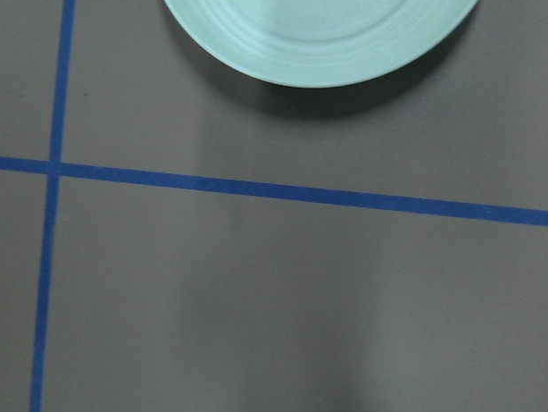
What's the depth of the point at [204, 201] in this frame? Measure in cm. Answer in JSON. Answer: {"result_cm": 29.9}
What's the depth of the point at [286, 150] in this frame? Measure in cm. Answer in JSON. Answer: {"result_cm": 29.1}
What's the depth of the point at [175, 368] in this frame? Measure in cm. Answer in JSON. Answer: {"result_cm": 30.6}
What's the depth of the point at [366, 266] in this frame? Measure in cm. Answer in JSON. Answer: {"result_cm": 28.6}
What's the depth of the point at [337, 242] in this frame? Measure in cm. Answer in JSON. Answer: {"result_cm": 28.8}
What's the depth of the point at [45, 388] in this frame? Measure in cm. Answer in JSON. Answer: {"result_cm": 31.9}
